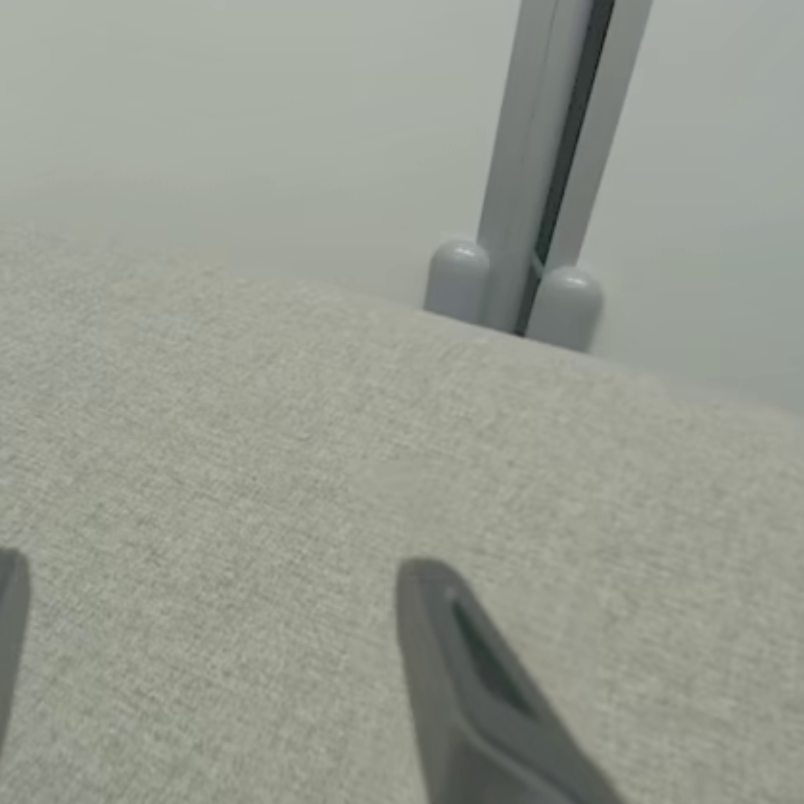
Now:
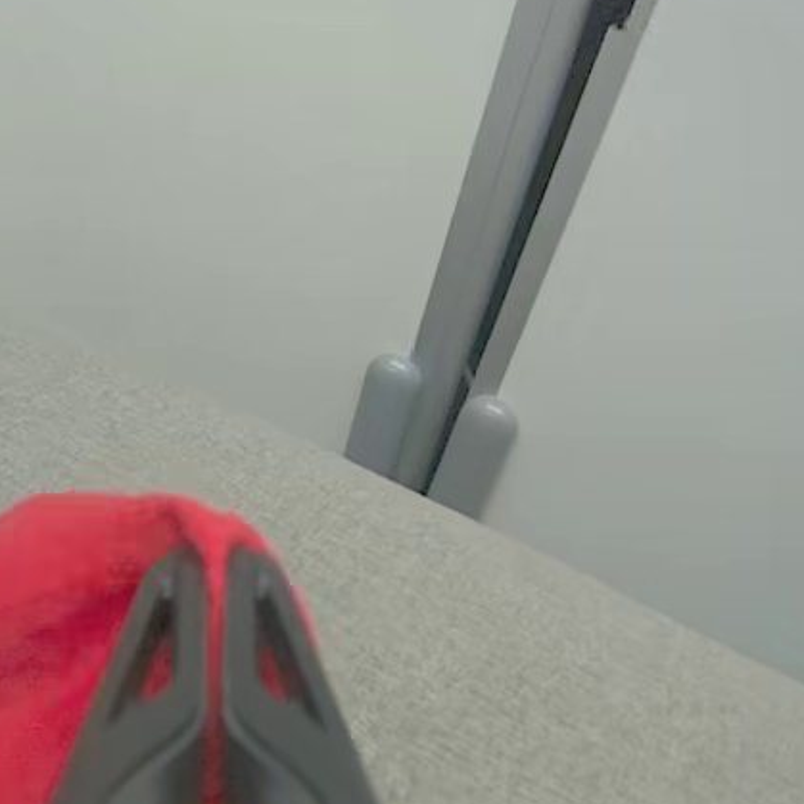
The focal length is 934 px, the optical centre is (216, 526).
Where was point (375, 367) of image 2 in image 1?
[440, 255]
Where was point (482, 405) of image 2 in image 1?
[562, 278]
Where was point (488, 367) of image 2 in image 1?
[561, 241]
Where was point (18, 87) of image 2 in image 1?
[22, 29]
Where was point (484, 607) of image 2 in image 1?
[651, 427]
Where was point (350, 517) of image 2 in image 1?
[477, 359]
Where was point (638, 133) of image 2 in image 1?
out of view
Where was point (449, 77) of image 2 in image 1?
out of view
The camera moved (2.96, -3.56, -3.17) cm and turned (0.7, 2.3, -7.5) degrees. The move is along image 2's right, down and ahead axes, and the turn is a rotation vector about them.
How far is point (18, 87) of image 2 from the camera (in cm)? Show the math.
Match in image 1: (22, 29)
Lens distortion: small
Without the rotation = (22, 29) rotated by (-0.7, -2.3, 7.5) degrees = (50, 16)
Parallax in y = 16 - 87 = -71 px
Pixels from centre = 16 - 526 = -510 px
Depth = (focal length × move down - pixels from centre × move ahead) / parallax = (934 × (-3.56) - (-510) × (-3.17)) / (-71) = (-3325.04 - 1616.7) / (-71) = -4941.74 / (-71) = 69.6 cm
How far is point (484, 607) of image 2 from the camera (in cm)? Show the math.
Match in image 1: (651, 427)
Lens distortion: small
Without the rotation = (651, 427) rotated by (-0.7, -2.3, 7.5) degrees = (614, 494)
Parallax in x = 614 - 484 = 130 px
Pixels from centre = 614 - 216 = 398 px
Depth = (focal length × move right - pixels from centre × move ahead) / parallax = (934 × 2.96 - 398 × (-3.17)) / 130 = (2764.64 - (-1261.66)) / 130 = 4026.3 / 130 = 31.0 cm
